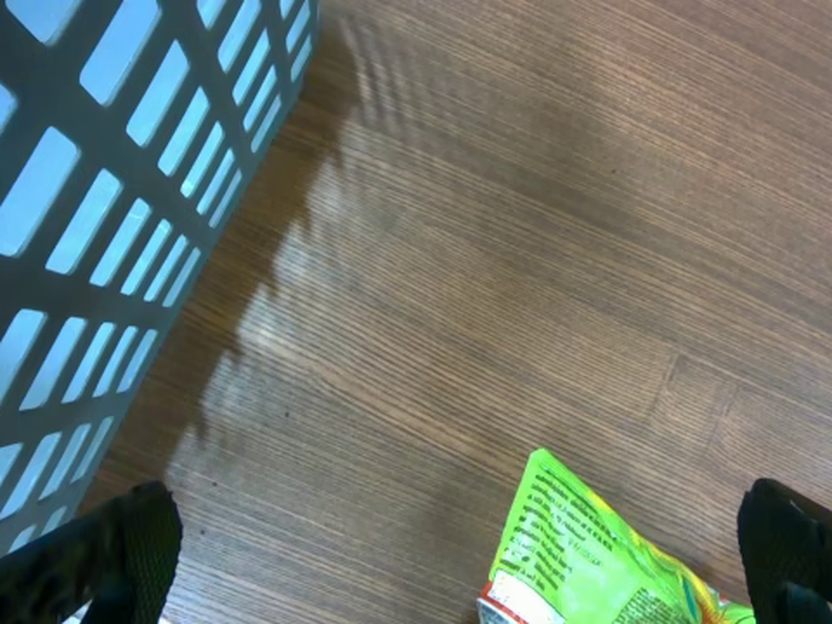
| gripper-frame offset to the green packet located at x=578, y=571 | 5.2 cm right, 14.2 cm down and 10.5 cm forward |
